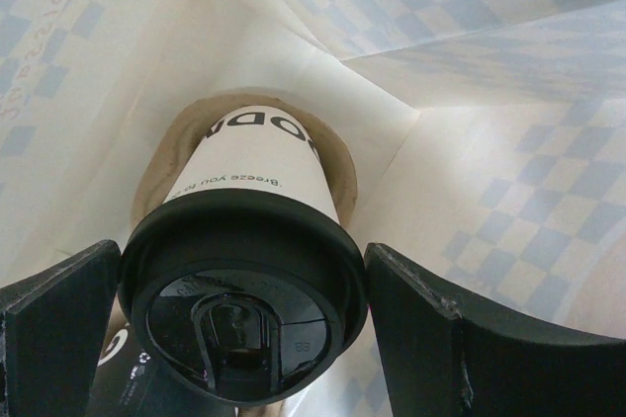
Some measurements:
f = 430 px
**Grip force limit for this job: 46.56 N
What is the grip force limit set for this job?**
46.56 N

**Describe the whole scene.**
A gripper's two black fingers are on either side of a takeout cup with a black lid, seen from above. The cup is white with dark printing, and a brown cardboard-like piece sits behind it. Pale paper with a faint blue checkered print surrounds it, like the inside of a paper bag.

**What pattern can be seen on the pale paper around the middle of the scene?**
It has a faint blue-grey checkered pattern.

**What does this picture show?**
It shows a lidded takeout cup between two black gripper fingers, surrounded by pale, checkered paper.

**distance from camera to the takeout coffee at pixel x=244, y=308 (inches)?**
5.2 inches

